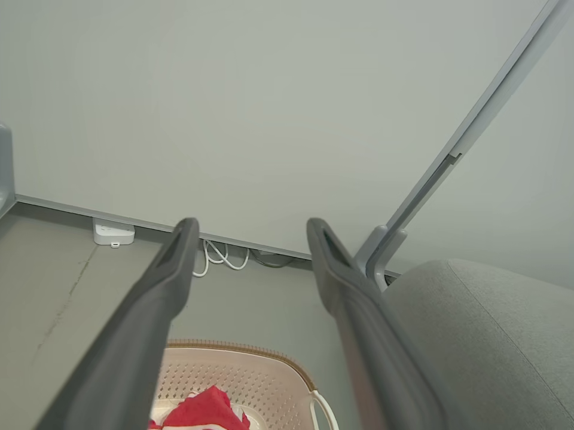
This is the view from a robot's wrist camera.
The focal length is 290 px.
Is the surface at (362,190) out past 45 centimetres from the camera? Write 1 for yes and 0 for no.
1
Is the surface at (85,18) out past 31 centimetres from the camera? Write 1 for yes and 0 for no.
1
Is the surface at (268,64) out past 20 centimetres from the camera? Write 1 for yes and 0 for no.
1
